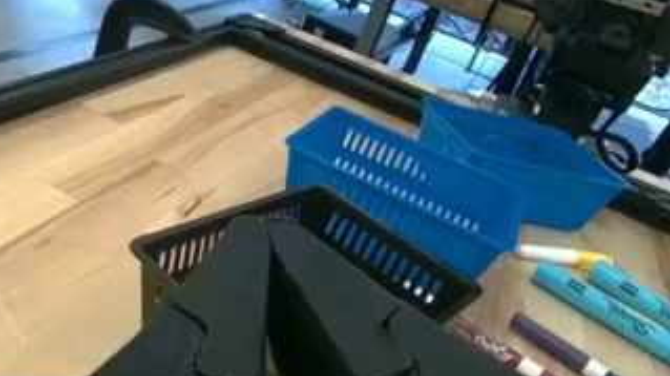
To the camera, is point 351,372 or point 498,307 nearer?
point 351,372

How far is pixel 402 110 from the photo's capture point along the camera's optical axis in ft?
2.518

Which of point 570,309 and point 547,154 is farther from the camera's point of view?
point 547,154

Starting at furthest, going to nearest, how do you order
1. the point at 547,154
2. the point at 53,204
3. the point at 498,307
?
the point at 547,154, the point at 498,307, the point at 53,204

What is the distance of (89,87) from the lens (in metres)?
0.540

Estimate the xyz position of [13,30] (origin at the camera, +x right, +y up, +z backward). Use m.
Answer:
(-1.449, 0.711, -2.842)

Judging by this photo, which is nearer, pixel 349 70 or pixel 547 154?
pixel 547 154

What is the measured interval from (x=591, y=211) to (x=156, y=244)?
43.6cm

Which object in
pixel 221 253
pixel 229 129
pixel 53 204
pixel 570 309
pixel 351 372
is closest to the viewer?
pixel 351 372

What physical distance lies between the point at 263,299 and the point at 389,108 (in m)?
0.701

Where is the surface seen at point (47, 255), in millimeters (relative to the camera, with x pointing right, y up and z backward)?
(-154, -37, -347)

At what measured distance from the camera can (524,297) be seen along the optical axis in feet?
1.662

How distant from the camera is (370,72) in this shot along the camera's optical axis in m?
0.822

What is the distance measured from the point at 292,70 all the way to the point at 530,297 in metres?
0.388

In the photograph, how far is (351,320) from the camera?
7.4cm

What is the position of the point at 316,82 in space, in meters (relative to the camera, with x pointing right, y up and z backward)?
(-0.023, 0.119, -0.775)

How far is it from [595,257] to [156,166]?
35.1 cm

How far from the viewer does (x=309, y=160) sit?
44.6 cm

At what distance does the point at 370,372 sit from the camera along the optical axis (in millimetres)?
65

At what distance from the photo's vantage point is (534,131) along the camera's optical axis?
0.698 meters

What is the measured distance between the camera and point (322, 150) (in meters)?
0.523

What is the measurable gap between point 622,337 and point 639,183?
0.322m

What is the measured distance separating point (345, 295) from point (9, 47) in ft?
9.901
